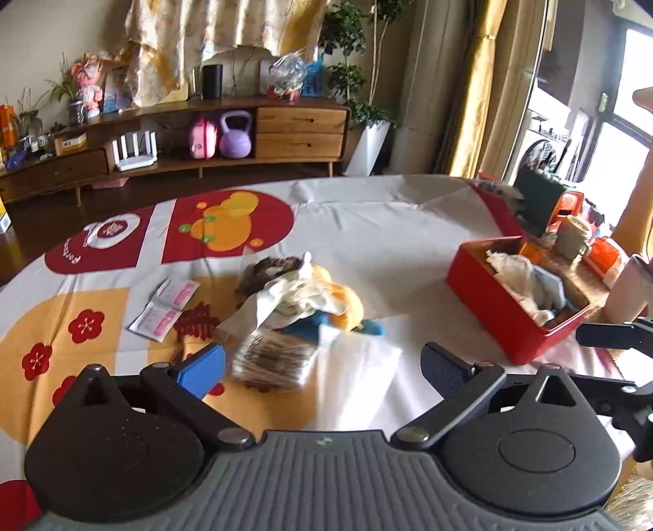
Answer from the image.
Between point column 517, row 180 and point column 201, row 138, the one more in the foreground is point column 517, row 180.
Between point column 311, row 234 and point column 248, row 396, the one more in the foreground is point column 248, row 396.
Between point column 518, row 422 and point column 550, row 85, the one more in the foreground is point column 518, row 422.
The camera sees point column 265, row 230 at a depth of 47.6 cm.
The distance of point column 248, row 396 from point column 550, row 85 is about 278.2 cm.
